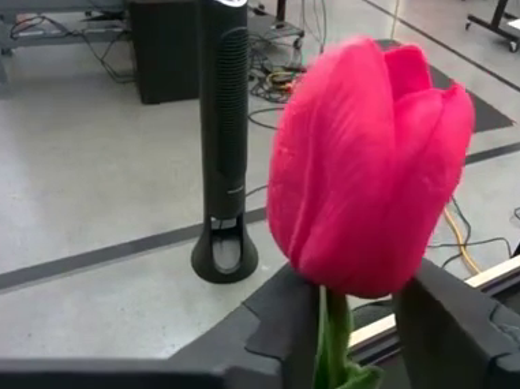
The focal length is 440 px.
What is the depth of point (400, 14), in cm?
428.1
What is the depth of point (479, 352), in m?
0.06
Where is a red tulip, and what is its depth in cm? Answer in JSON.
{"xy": [374, 131], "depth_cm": 7.6}
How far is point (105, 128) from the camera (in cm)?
231.0
